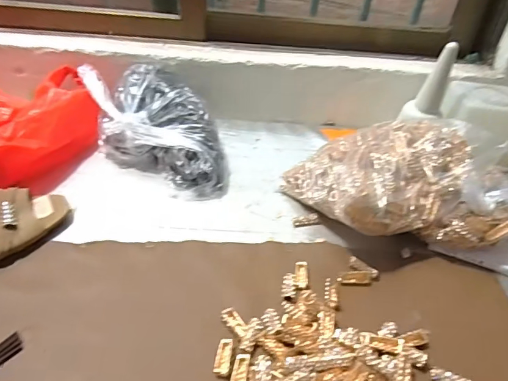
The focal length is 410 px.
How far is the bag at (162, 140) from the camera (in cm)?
64.5
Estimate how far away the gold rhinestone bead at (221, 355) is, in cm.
40.7
